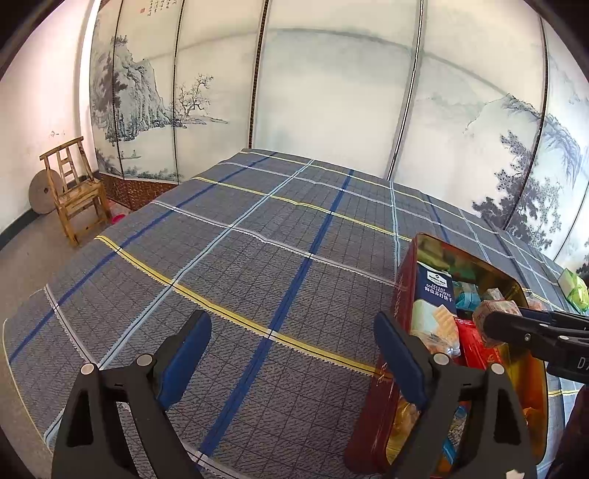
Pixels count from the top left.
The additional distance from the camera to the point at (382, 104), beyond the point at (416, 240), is 32.1 cm.
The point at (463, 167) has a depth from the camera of 53.1 cm.
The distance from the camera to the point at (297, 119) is 65.1 cm.
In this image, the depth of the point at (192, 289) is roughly 19.1 cm.
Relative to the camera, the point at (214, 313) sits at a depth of 17.5 cm.
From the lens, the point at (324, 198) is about 37.0 cm away.
